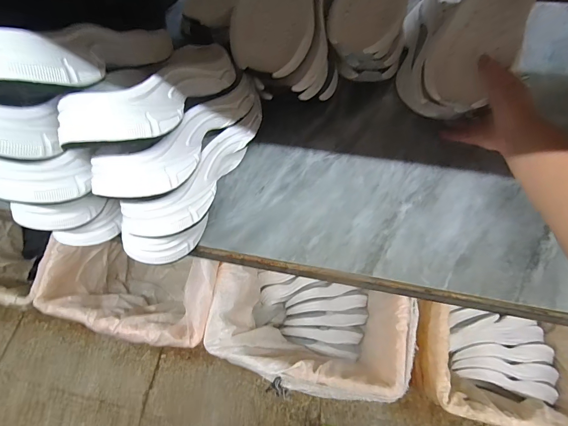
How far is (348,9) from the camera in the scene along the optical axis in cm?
51.7

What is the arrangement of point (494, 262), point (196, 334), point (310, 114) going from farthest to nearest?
point (196, 334) → point (310, 114) → point (494, 262)

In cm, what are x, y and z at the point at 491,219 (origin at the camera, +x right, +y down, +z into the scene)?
(26.8, 0.8, 46.2)

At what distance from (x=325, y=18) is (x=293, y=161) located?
8.87 inches

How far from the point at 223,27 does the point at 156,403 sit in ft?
4.051

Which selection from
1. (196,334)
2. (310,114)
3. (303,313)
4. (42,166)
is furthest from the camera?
(303,313)

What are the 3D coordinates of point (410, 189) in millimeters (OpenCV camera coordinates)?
(174, -33, 482)

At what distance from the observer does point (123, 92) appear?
26.1 centimetres

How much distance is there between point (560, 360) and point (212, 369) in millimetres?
1085

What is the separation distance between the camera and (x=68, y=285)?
2.910ft

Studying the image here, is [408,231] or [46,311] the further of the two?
[46,311]

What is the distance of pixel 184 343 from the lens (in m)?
0.778

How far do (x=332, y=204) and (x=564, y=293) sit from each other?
0.923 ft

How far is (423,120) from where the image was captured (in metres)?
0.539

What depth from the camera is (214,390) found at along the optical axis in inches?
46.67

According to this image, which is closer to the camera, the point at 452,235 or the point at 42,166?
the point at 42,166

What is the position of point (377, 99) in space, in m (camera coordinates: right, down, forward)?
(0.154, -0.190, 0.569)

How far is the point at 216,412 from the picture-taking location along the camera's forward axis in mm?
1149

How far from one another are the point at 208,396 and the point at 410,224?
107.1 centimetres

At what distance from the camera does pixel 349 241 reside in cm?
43.9

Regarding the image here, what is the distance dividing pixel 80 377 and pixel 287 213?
1251 millimetres

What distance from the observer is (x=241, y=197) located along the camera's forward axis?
0.464m

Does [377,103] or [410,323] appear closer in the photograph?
[377,103]
